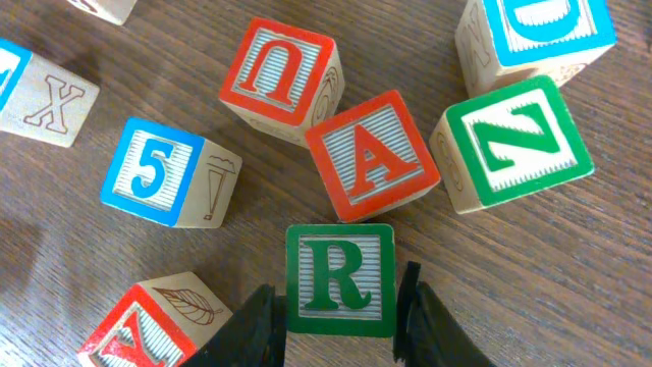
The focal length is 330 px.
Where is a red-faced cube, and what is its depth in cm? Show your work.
Position in the image: (377, 167)
Endpoints: (324, 181), (419, 136)
Size in the image = √((419 − 324)² + (181 − 136)²) = 105 px
Actual size ≈ 2.9 cm
Distance = focal length × actual size / size in the image = 330 × 2.9 / 105 = 9.1 cm
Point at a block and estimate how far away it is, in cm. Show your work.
Position in the image: (173, 171)
Endpoints: (114, 157), (230, 197)
Size in the image = √((230 − 114)² + (197 − 157)²) = 123 px
Actual size ≈ 4.1 cm
Distance = focal length × actual size / size in the image = 330 × 4.1 / 123 = 11.0 cm
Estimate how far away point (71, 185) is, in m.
0.144
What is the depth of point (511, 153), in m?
0.088
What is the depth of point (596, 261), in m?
0.107
